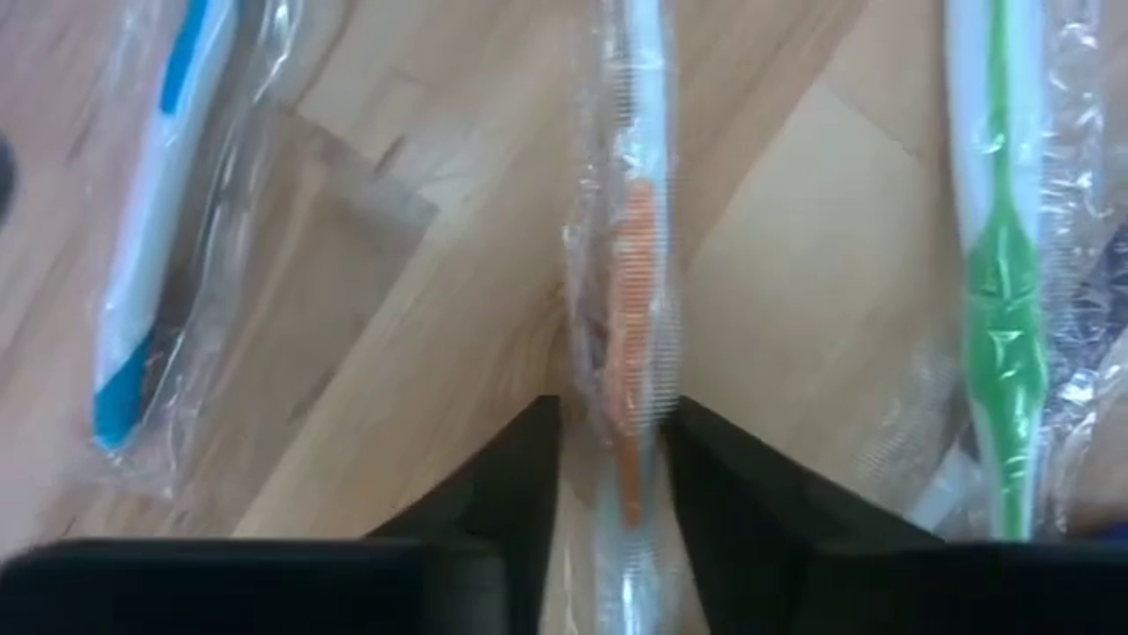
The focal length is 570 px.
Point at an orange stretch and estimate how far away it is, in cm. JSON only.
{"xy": [637, 231], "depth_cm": 8.6}
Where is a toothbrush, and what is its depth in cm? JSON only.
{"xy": [205, 41], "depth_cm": 8.6}
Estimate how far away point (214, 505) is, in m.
0.095
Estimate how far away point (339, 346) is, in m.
0.091
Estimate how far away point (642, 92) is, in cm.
8.5
